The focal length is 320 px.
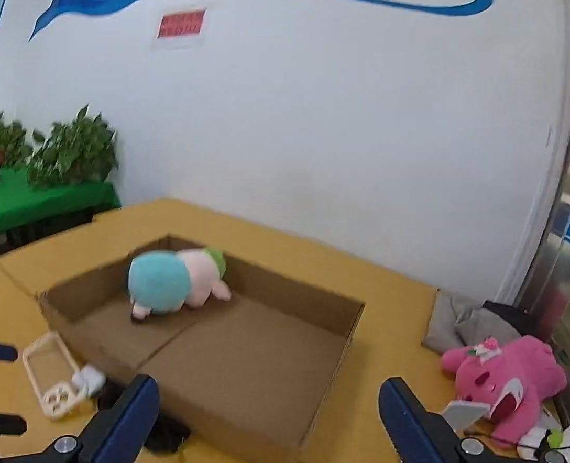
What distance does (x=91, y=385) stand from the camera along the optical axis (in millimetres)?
302

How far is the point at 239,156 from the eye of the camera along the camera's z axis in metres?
1.067

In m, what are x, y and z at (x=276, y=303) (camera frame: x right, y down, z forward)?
(-0.014, 0.128, 0.564)

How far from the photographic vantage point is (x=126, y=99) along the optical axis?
118.9cm

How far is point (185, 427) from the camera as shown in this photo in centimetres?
29.0

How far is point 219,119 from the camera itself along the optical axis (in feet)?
3.490

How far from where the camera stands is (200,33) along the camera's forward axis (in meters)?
1.024

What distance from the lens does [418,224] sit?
913mm

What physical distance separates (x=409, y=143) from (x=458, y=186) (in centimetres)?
18.9

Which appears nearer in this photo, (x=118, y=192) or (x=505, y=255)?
(x=505, y=255)

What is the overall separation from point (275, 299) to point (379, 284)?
1.241ft

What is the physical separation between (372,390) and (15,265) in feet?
2.505

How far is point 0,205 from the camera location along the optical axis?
0.860 metres

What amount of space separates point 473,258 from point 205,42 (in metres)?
1.167

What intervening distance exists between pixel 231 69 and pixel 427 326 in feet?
3.251

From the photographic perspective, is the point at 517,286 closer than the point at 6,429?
No

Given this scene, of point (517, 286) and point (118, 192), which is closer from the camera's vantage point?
point (517, 286)

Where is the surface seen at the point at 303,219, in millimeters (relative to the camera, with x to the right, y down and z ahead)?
(58, -38, 1038)

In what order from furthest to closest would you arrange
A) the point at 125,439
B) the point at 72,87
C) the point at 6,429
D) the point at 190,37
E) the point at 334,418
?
1. the point at 72,87
2. the point at 190,37
3. the point at 334,418
4. the point at 6,429
5. the point at 125,439

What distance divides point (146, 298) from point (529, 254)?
1.037 m

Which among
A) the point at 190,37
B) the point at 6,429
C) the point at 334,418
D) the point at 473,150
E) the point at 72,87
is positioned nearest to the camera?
the point at 6,429

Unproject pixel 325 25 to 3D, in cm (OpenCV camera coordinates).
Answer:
(13.4, -66.7, 87.4)

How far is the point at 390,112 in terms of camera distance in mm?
868
